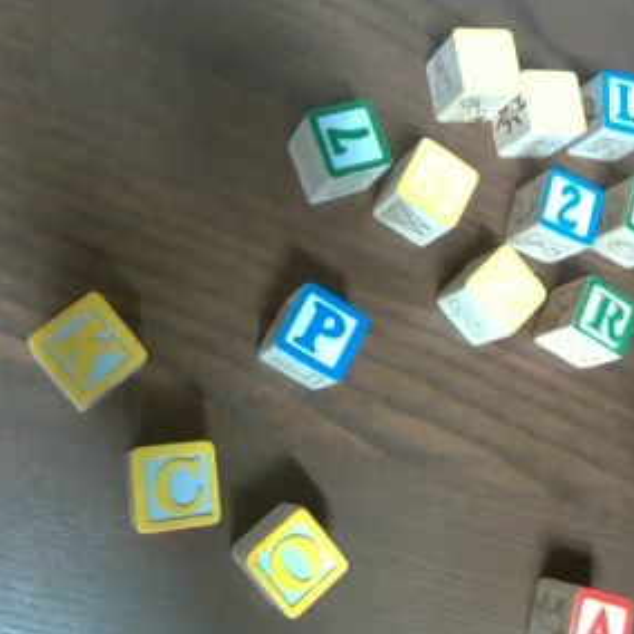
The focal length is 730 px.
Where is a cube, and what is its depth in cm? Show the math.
Location: (88, 351)
Endpoints: (59, 315), (115, 385)
Apparent size = sqrt((115 - 59)^2 + (385 - 315)^2) = 90 px
Real size ≈ 3.1 cm
Distance from the camera = focal length * real size / apparent size = 730 * 3.1 / 90 = 25.1 cm
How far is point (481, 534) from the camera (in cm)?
32.5
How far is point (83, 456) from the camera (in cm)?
27.8
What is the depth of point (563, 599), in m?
0.311
